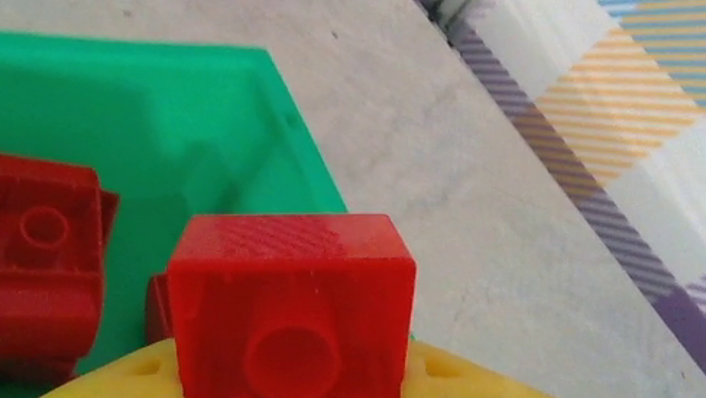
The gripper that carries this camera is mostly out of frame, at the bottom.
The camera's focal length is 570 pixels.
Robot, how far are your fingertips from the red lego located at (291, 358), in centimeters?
2.4 centimeters
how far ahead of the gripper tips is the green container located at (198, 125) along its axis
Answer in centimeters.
12.5 centimeters
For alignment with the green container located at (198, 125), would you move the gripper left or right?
Left
